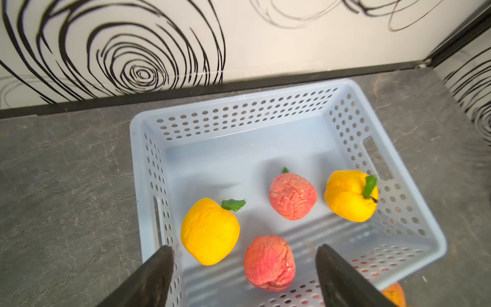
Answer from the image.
<question>Which is it in the photo: is the basket at 213,148 up or down from the red peach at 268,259? Answer in JSON.</question>
<answer>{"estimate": "up"}</answer>
<question>Which way along the left-right axis of the frame is the hand from the red peach? Answer in JSON.</question>
<answer>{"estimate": "left"}</answer>
<question>Which direction should the gripper move sideways to give the basket at 213,148 a wide berth? Answer in JSON.</question>
<answer>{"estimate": "right"}</answer>
